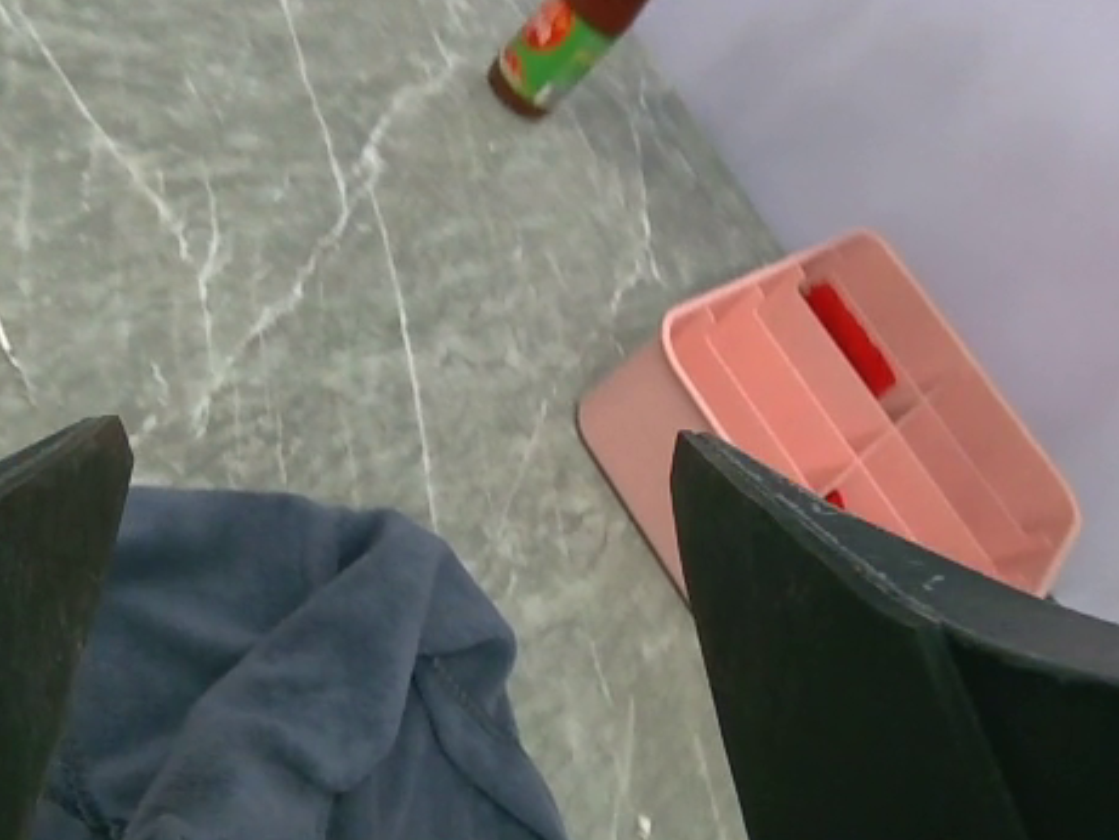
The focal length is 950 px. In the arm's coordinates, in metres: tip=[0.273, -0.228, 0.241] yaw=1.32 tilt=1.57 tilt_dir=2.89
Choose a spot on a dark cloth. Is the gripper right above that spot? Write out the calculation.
Dark cloth: pixel (290, 739)
Spot straight below the gripper: (43, 770)
Gap right in the picture ≈ 0.064 m
Gap up in the picture ≈ 0.010 m
Picture right, in the arm's axes = (cos(yaw), sin(yaw)) = (cos(1.32), sin(1.32)) = (0.248, 0.969)
Picture up, in the arm's axes = (-sin(yaw), cos(yaw)) = (-0.969, 0.248)
Move = gap right * picture right + gap up * picture up = 0.064 * (0.248, 0.969) + 0.010 * (-0.969, 0.248) = (0.006, 0.064) m
Target = tip + move = (0.273, -0.228) + (0.006, 0.064) = (0.279, -0.164) m
Length of the move = sqrt(0.006^2 + 0.064^2) = 0.064 m
Lined up (within 0.02 m)? 0.064 >= 0.02, so no
